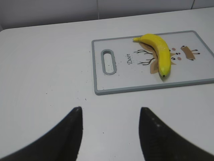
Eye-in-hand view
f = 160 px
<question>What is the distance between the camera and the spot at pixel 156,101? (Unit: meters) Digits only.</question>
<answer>0.40</answer>
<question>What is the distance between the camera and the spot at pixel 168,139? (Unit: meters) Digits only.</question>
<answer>0.08</answer>
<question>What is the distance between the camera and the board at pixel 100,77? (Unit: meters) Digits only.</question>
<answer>0.45</answer>
